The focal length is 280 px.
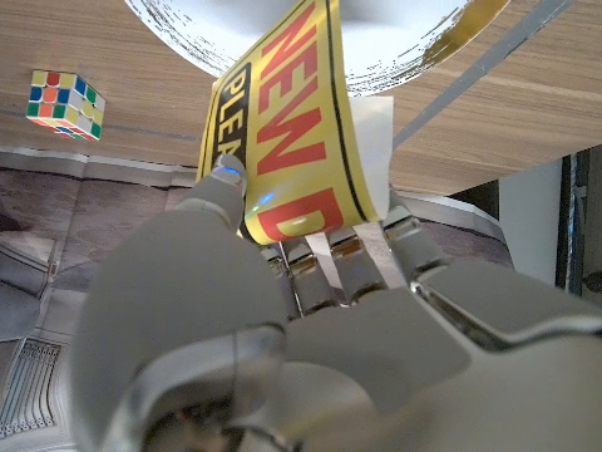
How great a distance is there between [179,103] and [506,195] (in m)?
1.843

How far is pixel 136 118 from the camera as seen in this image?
0.425 m

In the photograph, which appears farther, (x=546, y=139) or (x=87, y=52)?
(x=546, y=139)

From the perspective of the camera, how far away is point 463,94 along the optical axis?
0.994 ft

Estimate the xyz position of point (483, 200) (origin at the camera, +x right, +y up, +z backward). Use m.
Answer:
(0.453, 0.057, -0.745)

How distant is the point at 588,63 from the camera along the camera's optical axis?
249 mm

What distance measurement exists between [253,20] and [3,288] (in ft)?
2.462

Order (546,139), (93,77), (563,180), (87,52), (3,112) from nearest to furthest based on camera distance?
1. (87,52)
2. (93,77)
3. (546,139)
4. (3,112)
5. (563,180)

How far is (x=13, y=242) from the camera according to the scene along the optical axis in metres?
0.572

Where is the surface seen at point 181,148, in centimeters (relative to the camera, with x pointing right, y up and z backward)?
(-23.8, 13.9, -53.7)

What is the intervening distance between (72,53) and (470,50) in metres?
0.388

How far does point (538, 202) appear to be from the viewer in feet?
5.411

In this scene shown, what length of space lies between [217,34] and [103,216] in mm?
540

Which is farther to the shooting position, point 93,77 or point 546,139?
point 546,139

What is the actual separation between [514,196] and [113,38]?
195.6 centimetres

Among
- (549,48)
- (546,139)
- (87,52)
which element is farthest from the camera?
(546,139)

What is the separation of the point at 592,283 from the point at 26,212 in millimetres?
2206

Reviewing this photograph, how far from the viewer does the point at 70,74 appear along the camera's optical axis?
32.2 centimetres

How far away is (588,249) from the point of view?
1480mm

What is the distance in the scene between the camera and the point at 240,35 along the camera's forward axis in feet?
0.799

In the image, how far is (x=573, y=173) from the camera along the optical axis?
1620mm

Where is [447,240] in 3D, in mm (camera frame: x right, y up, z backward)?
(328, -32, -662)
